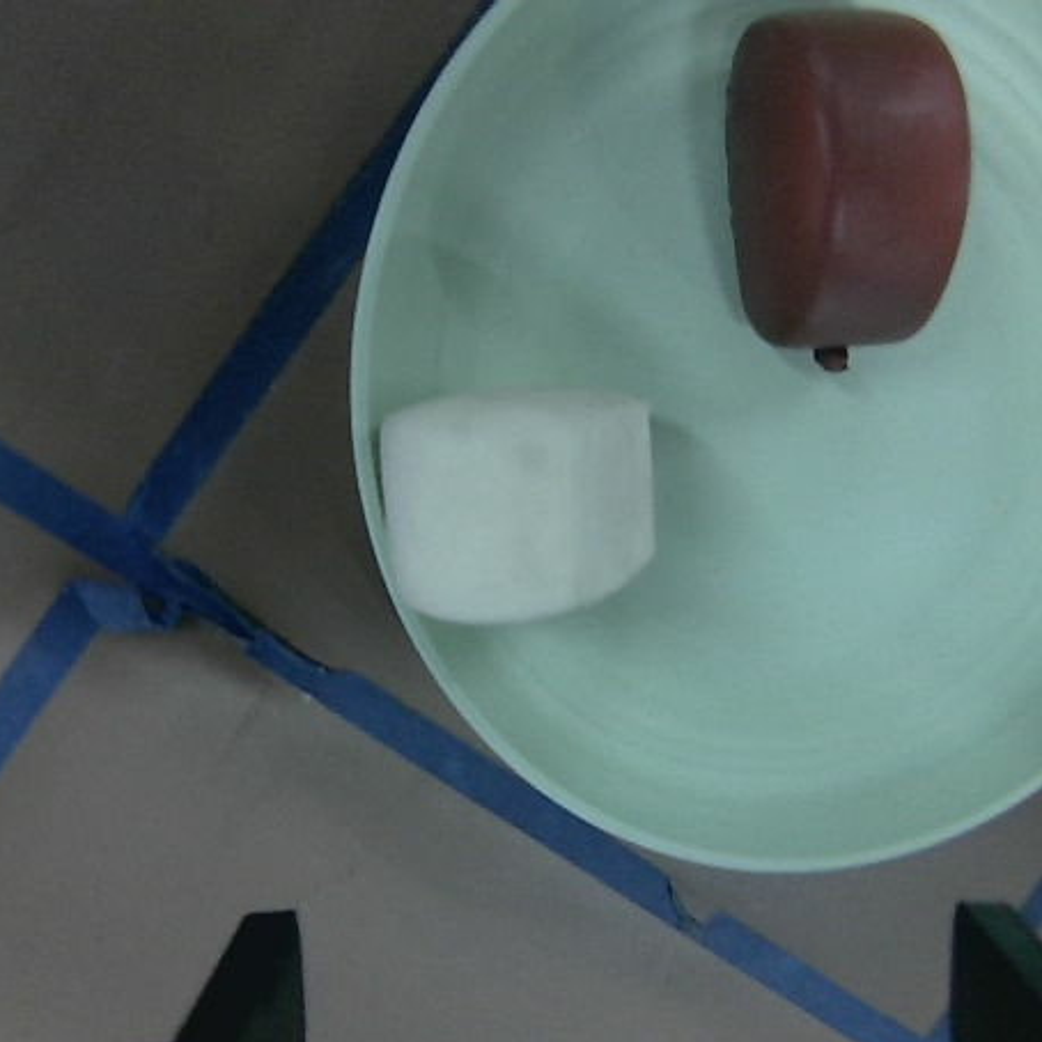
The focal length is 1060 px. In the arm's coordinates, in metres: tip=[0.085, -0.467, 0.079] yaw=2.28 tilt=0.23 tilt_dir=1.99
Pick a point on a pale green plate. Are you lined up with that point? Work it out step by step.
Pale green plate: at (935, 556)
Going straight down, the gripper lands at: (545, 805)
Gap right in the image ≈ 0.100 m
Gap up in the image ≈ 0.038 m
Image right, in the arm's axes = (cos(yaw), sin(yaw)) = (cos(2.28), sin(2.28)) = (-0.651, 0.759)
Image up, in the arm's axes = (-sin(yaw), cos(yaw)) = (-0.759, -0.651)
Move = gap right × image right + gap up × image up = 0.100 × (-0.651, 0.759) + 0.038 × (-0.759, -0.651) = (-0.094, 0.051) m
Goal = tip + move = (0.085, -0.467) + (-0.094, 0.051) = (-0.009, -0.416) m
Length of the move = √((-0.094)² + 0.051²) = 0.107 m
Lined up (within 0.02 m)? 0.107 ≥ 0.02, so no
